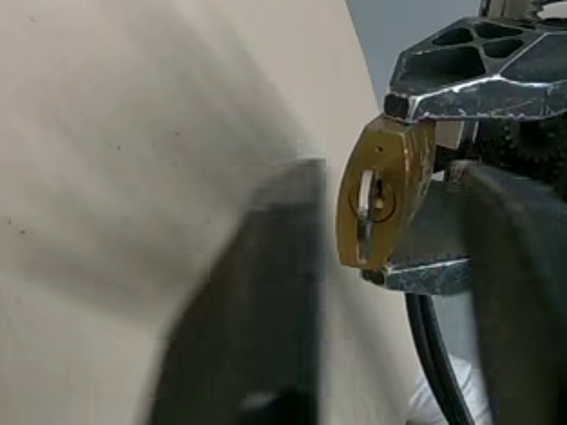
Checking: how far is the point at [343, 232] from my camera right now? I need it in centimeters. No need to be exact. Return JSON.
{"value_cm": 11}
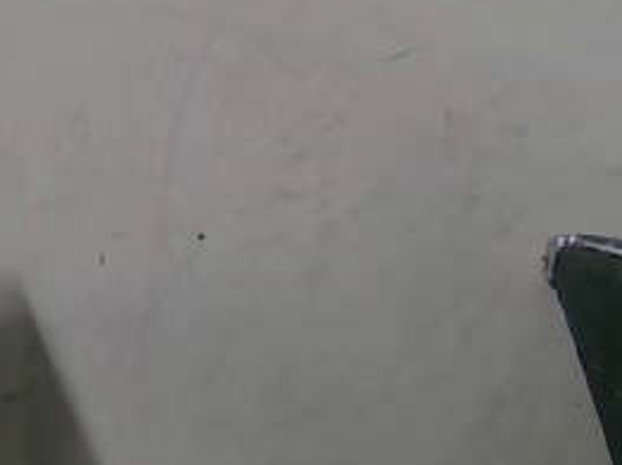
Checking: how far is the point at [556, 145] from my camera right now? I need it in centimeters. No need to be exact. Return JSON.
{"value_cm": 12}
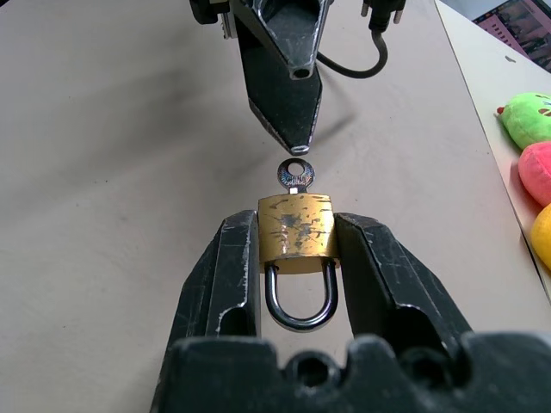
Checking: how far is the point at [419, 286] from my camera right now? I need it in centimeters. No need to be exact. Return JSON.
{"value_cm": 7}
